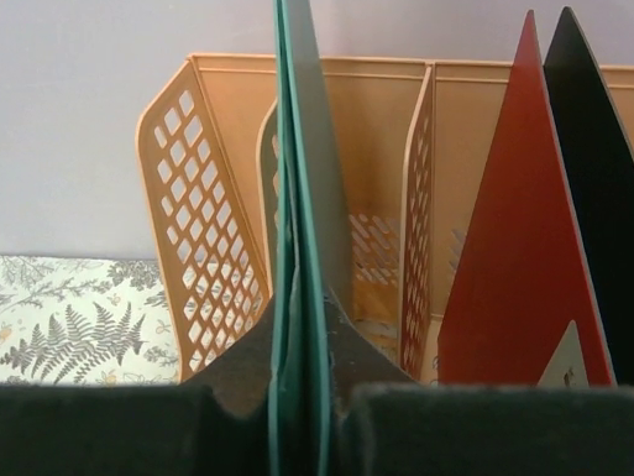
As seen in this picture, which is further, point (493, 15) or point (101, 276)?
point (101, 276)

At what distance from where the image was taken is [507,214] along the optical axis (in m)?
0.254

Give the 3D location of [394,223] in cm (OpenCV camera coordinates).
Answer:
(5.9, -1.1, 41.2)

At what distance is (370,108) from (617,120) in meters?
0.175

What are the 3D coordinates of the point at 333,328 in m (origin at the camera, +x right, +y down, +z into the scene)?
(0.003, 0.018, 0.105)

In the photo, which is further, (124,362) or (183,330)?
(124,362)

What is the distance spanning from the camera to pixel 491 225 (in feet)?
0.940

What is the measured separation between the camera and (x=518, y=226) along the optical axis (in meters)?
0.230

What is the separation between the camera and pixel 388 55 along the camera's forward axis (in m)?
0.393

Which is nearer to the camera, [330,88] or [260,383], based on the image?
[260,383]

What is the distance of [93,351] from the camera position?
0.539 metres

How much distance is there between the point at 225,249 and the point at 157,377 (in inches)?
6.39

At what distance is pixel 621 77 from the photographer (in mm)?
284

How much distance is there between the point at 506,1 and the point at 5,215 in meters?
0.557

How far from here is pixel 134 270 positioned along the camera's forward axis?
0.608 m

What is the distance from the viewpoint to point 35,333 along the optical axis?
56.6 centimetres

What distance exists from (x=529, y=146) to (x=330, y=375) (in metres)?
0.174
